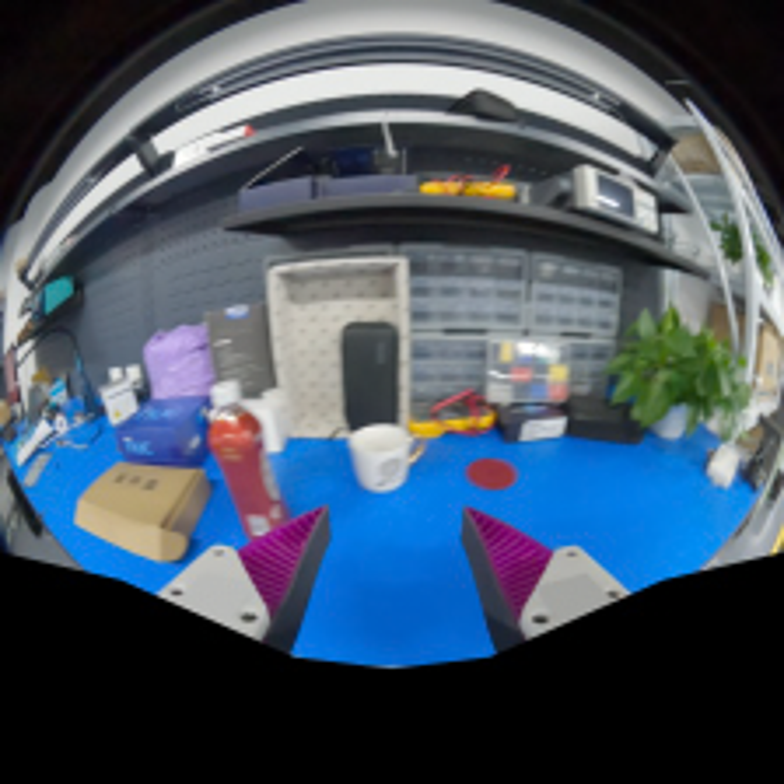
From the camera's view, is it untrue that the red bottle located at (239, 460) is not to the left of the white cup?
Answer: yes
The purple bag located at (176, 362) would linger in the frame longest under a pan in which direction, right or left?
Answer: left
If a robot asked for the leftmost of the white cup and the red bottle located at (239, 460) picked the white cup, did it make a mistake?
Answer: yes
